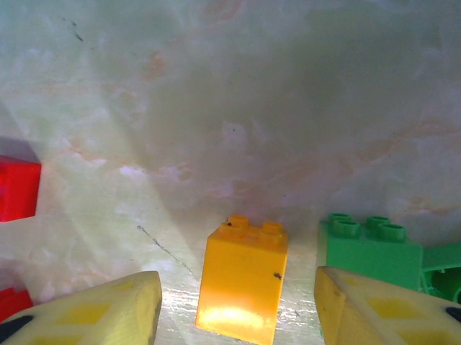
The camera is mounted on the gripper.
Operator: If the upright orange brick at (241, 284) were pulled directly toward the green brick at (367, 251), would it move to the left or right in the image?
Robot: Right.
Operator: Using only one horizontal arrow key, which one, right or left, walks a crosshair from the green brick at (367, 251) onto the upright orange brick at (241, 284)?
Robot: Left.
